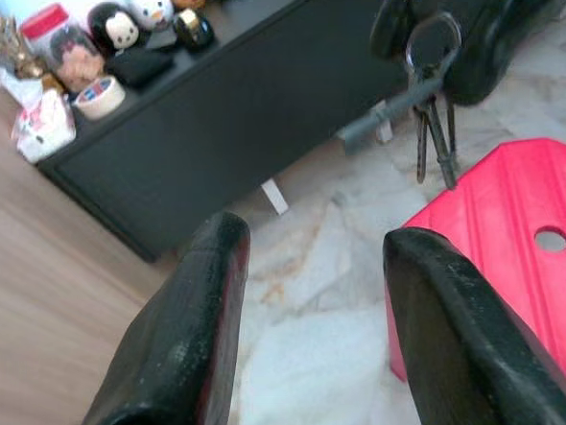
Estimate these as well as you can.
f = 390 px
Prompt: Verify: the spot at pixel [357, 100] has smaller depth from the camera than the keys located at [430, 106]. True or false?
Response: False.

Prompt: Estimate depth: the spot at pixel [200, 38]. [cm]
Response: Roughly 80.0 centimeters.

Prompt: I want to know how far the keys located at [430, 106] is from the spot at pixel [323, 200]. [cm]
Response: Roughly 103.9 centimeters.

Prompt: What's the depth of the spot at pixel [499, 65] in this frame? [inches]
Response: Roughly 5.0 inches.

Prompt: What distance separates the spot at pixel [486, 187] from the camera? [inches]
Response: Roughly 18.7 inches.

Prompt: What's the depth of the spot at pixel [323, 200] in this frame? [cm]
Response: Roughly 119.6 centimeters.

